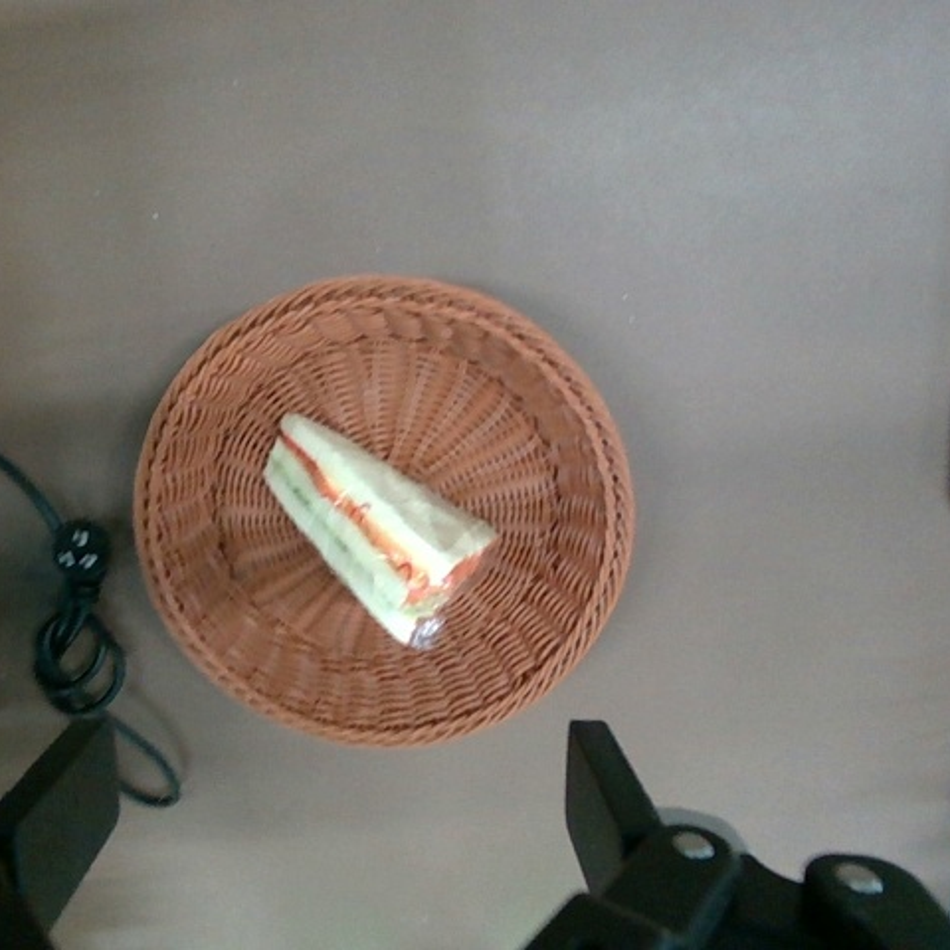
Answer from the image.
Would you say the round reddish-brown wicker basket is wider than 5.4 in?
yep
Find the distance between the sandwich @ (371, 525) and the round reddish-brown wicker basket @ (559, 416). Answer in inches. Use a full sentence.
A string stretched from the sandwich to the round reddish-brown wicker basket would measure 5.2 in.
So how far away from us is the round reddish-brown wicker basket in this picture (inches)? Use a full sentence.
The scene depth at the round reddish-brown wicker basket is 18.0 in.
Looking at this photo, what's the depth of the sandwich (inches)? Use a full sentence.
The sandwich sits 16.6 in from the camera.
